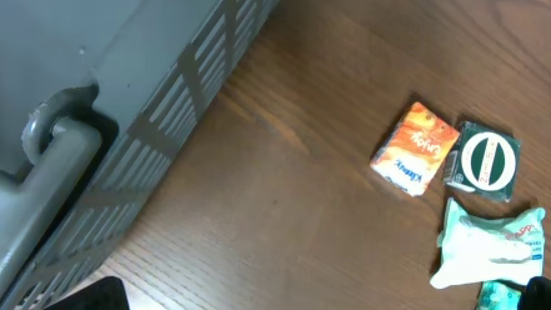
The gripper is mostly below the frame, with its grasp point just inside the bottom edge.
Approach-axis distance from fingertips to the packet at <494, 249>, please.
Approx. 223 mm.
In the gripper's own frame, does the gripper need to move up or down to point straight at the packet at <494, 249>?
Down.
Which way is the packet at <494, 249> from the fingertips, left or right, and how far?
157 mm to the right.
